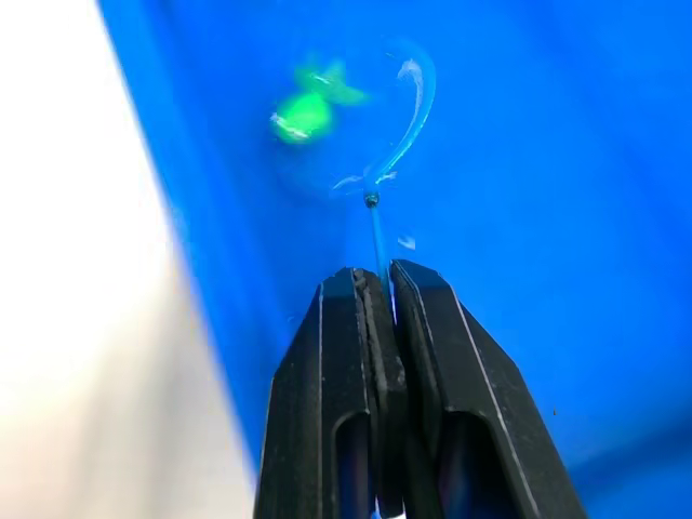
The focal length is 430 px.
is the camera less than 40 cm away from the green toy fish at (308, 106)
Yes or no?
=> yes
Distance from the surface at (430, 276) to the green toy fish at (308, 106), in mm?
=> The 3D distance between the green toy fish at (308, 106) and the surface at (430, 276) comes to 90 mm.
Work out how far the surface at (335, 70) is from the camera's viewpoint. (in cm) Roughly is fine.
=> Looking through the camera, the surface at (335, 70) is about 15 cm away.
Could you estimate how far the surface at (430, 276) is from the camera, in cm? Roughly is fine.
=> Along the camera's viewing axis, the surface at (430, 276) is 8 cm out.
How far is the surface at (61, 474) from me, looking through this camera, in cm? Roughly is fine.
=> The estimated depth of the surface at (61, 474) from the camera is 13 cm.
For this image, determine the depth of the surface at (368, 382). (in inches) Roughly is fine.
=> Measured from the camera, the surface at (368, 382) is 2 in away.
